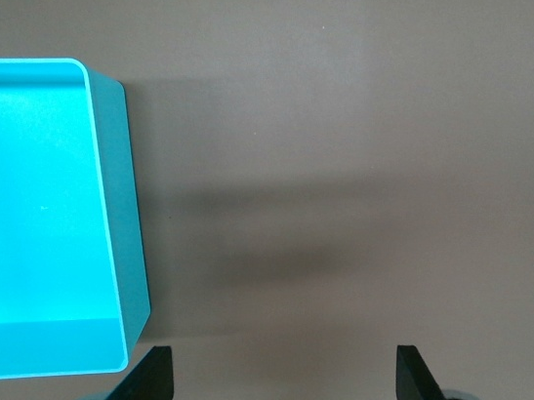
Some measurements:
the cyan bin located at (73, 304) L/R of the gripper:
Left.
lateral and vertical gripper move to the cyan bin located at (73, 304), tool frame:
Left 12 inches, down 4 inches.
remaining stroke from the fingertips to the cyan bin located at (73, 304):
13 inches.
